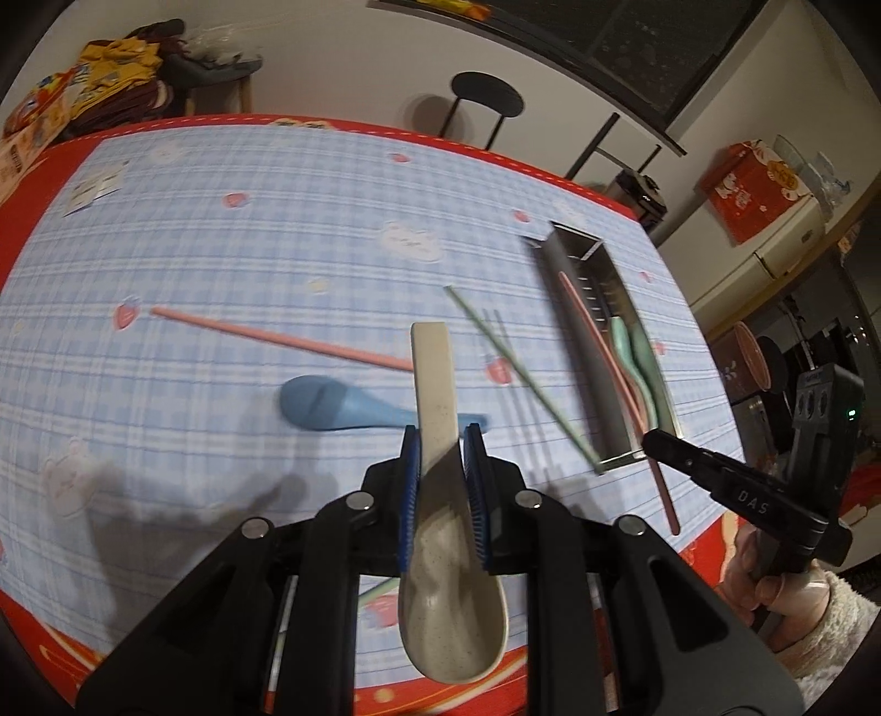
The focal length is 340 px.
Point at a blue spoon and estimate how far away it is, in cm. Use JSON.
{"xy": [313, 401], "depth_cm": 20.4}
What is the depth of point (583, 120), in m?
1.09
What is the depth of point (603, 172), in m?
1.35
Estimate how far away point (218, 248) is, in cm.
24.4
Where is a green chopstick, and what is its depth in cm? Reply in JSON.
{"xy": [585, 448], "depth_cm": 27.7}
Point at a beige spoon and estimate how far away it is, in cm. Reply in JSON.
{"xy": [451, 605], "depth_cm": 9.0}
